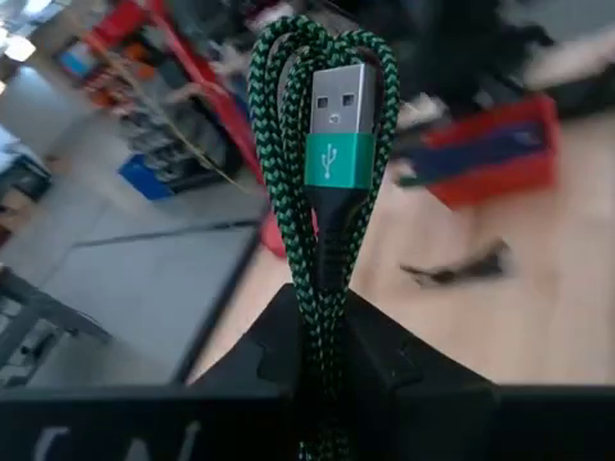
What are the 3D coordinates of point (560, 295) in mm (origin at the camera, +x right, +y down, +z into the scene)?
(243, 63, 413)

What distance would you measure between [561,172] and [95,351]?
2893 mm

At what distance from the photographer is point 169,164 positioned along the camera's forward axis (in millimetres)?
3467

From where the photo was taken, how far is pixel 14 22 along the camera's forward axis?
4.615 meters

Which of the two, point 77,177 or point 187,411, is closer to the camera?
point 187,411

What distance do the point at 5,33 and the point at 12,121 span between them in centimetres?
99.5

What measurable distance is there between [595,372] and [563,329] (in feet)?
0.146

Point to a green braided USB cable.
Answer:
(318, 192)

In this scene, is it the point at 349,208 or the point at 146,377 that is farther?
the point at 146,377

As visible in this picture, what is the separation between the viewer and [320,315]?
0.282 feet

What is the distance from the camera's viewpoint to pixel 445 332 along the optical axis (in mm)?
452

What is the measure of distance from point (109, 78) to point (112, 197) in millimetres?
2156

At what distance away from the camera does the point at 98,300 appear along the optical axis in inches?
125.45

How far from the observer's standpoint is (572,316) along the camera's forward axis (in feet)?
1.295

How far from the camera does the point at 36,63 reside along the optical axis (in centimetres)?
482.8

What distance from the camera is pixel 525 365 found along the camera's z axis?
38.7 centimetres

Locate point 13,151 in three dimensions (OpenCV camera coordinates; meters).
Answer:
(-3.620, -0.971, 4.841)

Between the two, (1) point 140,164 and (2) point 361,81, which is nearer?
(2) point 361,81
